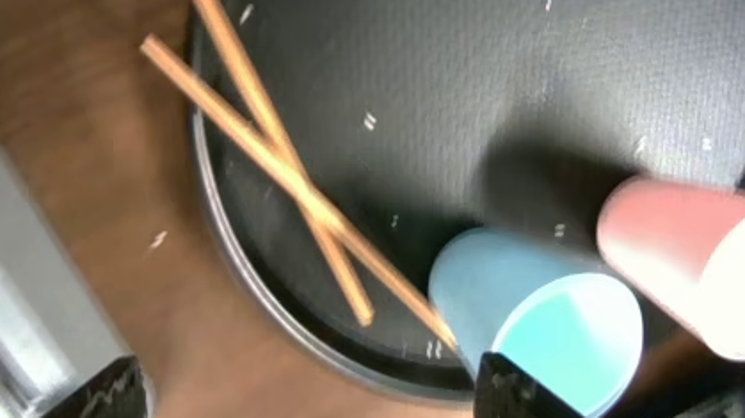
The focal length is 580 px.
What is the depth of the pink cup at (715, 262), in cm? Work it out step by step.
Physical size ≈ 7.0 cm
Opposite edges: (702, 338), (728, 193)
Size in pixels = √((728 - 702)² + (338 - 193)²) = 147 px
Distance = focal length × physical size / size in pixels = 580 × 7.0 / 147 = 27.6 cm
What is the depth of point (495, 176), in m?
0.309
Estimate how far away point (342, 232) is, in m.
0.289
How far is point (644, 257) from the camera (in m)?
0.292
